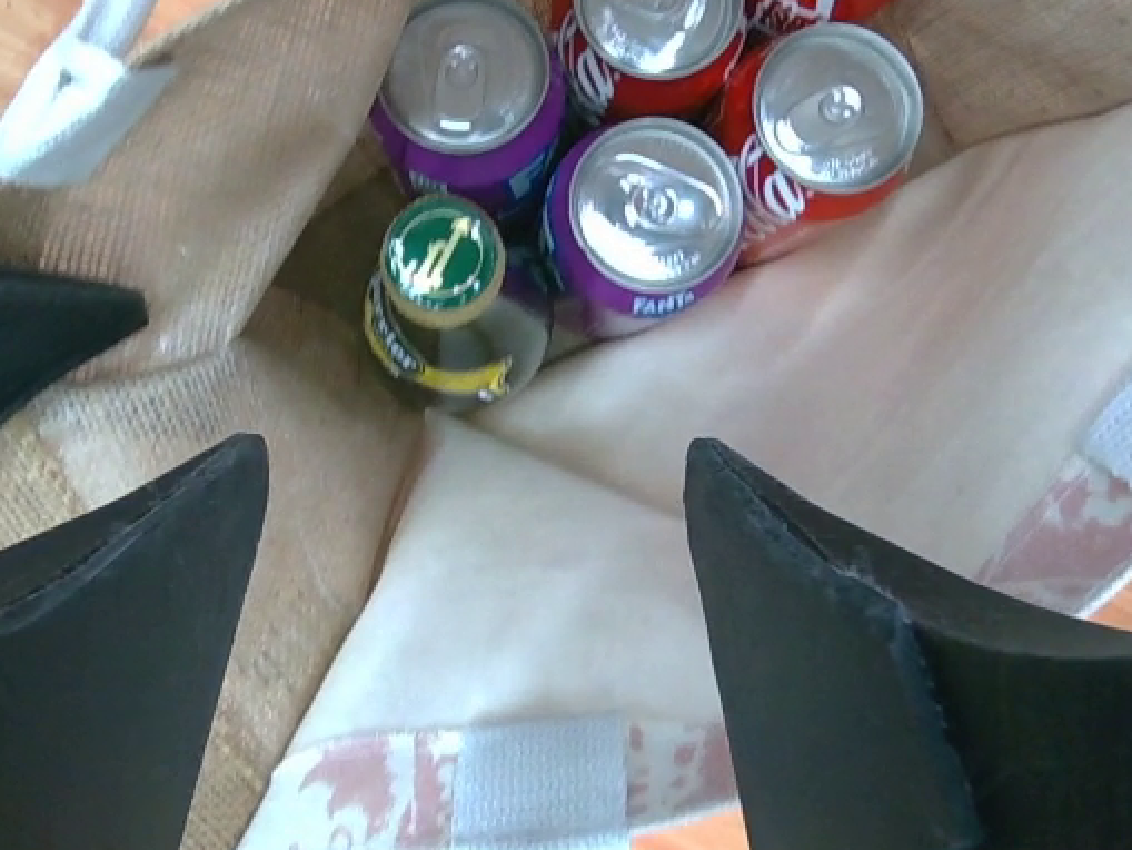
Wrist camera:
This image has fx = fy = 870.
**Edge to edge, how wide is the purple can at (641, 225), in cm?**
Roughly 6.2 cm

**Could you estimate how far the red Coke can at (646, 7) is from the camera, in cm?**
Roughly 26.8 cm

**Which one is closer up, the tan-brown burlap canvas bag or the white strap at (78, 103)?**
The white strap

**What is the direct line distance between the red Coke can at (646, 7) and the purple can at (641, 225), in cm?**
Roughly 6.8 cm

